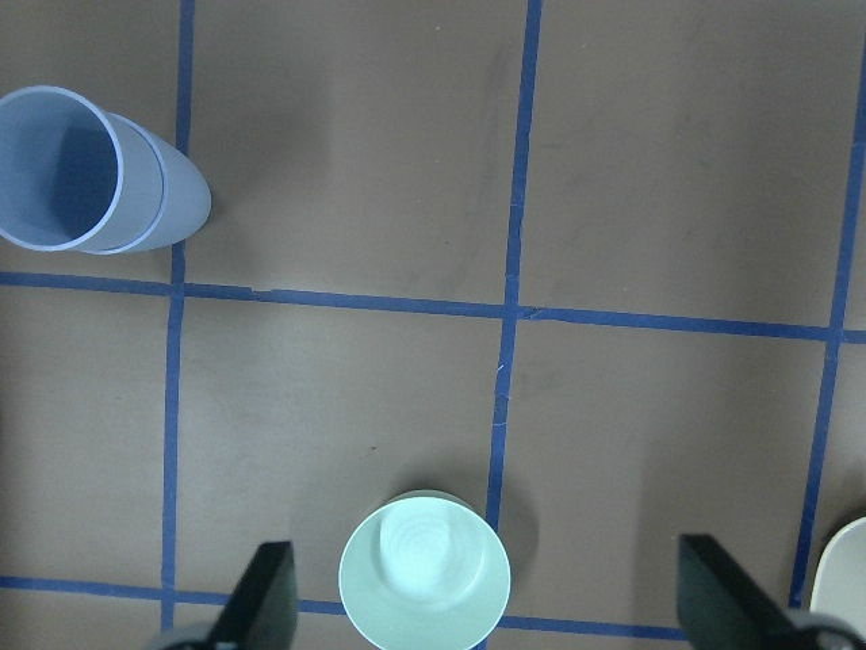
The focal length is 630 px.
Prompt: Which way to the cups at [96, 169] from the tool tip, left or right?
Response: left

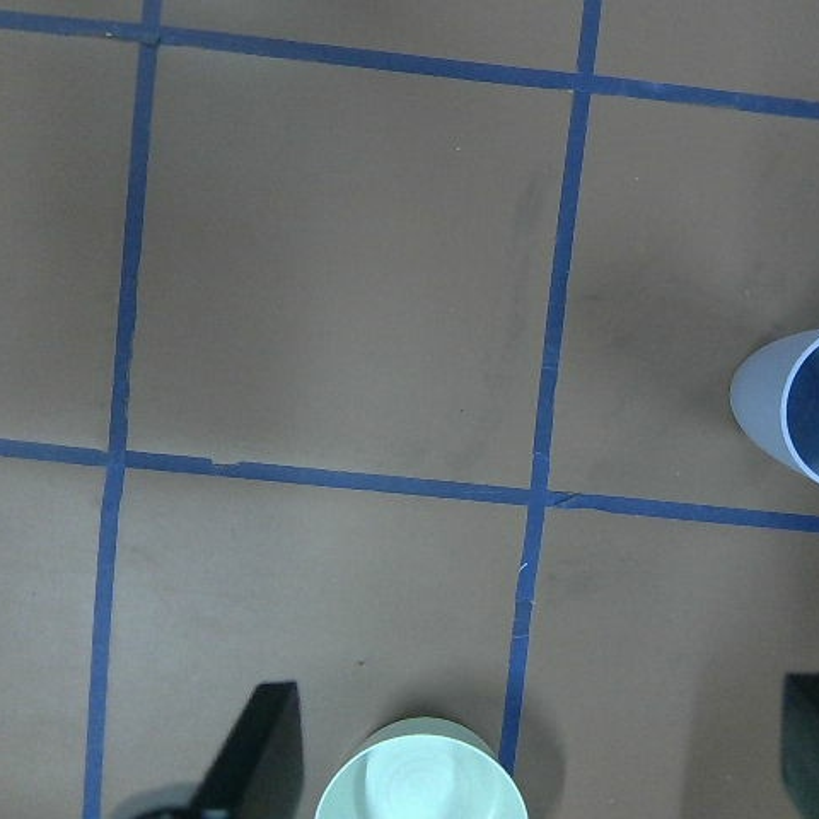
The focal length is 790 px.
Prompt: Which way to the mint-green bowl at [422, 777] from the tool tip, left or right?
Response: left

